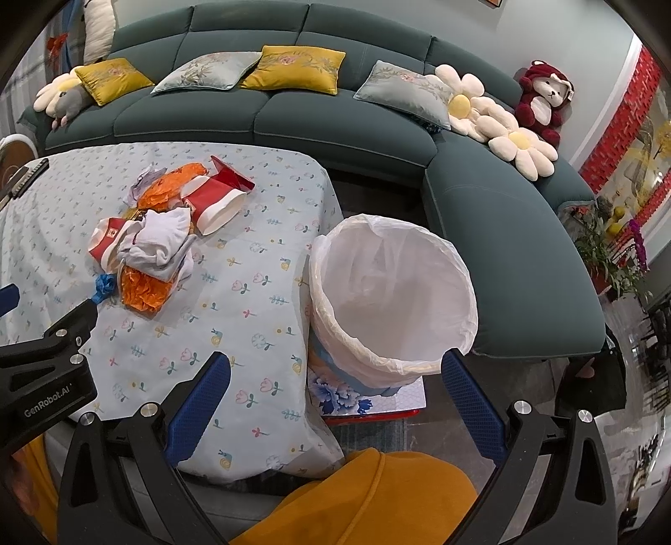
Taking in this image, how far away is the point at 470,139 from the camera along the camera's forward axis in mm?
1038

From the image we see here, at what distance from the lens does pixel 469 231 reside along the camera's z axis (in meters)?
0.627

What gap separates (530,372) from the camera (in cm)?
88.8

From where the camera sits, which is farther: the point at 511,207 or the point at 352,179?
the point at 352,179

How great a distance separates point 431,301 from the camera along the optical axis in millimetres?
449

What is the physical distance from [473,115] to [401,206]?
0.727 meters

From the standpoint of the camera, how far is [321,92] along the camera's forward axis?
0.878 metres

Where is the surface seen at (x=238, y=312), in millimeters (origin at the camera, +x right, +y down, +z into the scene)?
(-117, 36, 292)

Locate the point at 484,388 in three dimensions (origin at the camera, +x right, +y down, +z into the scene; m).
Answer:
(0.055, 0.039, 0.079)

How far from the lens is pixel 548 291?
547mm

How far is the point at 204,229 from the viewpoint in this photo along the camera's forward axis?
0.328 m

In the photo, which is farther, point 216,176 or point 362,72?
point 362,72

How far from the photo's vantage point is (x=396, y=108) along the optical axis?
911 mm

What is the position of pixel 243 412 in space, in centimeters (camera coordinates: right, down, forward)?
(-9.7, 13.5, 23.2)

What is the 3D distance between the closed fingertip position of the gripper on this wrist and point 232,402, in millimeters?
176

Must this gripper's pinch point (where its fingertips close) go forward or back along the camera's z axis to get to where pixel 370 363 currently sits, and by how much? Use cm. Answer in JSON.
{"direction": "forward", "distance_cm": 14.0}

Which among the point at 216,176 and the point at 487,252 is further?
the point at 487,252

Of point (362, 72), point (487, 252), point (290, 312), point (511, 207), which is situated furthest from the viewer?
point (362, 72)

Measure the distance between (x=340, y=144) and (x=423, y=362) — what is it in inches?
32.76

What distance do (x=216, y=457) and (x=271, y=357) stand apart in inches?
5.09

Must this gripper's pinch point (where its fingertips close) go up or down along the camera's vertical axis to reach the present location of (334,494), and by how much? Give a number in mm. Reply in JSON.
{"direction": "down", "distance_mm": 152}

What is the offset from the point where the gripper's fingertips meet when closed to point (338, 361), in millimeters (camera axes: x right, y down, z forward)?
(1, 63, 187)

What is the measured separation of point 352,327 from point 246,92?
0.996 m

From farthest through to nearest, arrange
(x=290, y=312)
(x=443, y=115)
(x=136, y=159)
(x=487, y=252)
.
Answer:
(x=443, y=115)
(x=487, y=252)
(x=136, y=159)
(x=290, y=312)

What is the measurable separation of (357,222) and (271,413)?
11.21 inches

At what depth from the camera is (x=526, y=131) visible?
41.52 inches

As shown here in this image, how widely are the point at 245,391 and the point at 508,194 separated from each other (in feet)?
3.253
